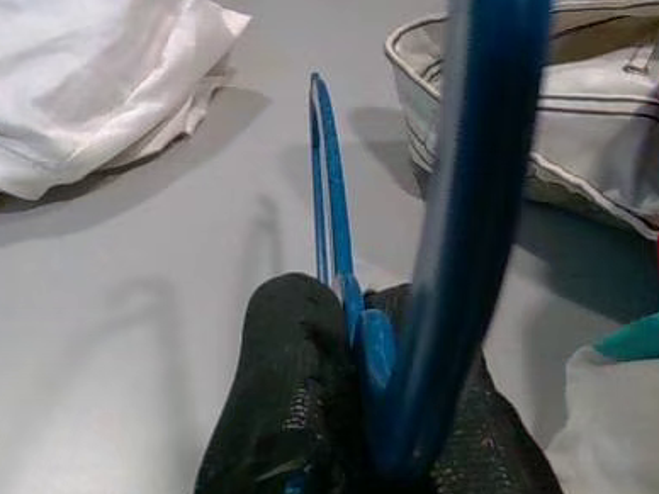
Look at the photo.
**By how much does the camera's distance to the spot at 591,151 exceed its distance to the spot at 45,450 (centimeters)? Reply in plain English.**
Around 11.2 centimeters, I think.

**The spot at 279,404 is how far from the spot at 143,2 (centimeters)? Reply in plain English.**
Looks like 32.3 centimeters.

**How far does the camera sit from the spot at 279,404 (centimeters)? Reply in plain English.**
About 6.3 centimeters.

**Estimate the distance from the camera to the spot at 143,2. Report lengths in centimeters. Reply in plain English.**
Somewhere near 34.2 centimeters.

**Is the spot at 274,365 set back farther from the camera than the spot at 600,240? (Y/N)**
N.

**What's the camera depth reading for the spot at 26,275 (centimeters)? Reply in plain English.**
The depth is 24.0 centimeters.

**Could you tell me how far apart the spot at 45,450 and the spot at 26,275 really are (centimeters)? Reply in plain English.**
My estimate is 8.1 centimeters.

